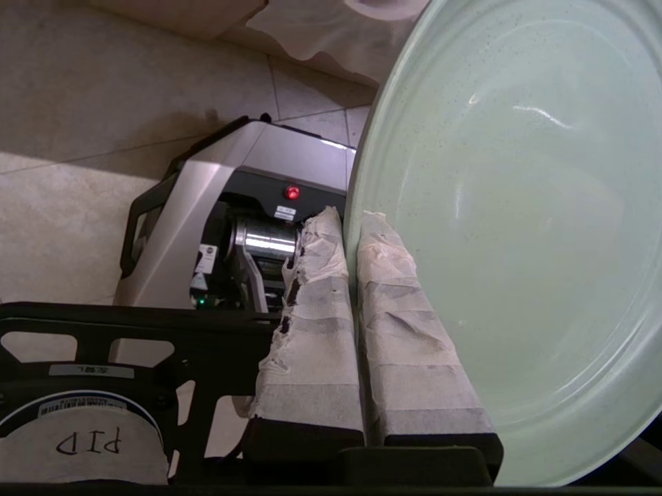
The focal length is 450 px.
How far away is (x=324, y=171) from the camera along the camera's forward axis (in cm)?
91.4

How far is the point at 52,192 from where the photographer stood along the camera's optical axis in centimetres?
92.9

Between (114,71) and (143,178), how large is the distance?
0.23m

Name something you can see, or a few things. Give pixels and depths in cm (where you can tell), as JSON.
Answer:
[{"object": "tiled floor", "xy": [6, 138], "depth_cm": 86.8}, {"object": "mint-green plate", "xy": [551, 227]}]

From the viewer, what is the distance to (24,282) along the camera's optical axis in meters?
0.95

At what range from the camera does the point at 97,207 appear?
3.195 ft

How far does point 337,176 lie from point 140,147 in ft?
1.46

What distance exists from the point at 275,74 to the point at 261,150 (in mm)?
310

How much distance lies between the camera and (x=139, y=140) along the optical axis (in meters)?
0.97

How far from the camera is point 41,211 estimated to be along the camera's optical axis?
0.93 meters

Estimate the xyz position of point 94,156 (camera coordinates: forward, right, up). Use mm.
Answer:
(944, -511, 198)

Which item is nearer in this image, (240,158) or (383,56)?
(383,56)

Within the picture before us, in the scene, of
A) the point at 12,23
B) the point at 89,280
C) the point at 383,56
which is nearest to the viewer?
the point at 383,56

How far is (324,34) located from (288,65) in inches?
17.93

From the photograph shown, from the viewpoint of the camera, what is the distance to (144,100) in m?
0.95

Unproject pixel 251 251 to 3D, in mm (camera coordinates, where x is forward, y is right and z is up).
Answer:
(922, -165, -8)

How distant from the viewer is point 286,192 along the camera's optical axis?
2.926 ft

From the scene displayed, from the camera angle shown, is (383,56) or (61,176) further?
(61,176)
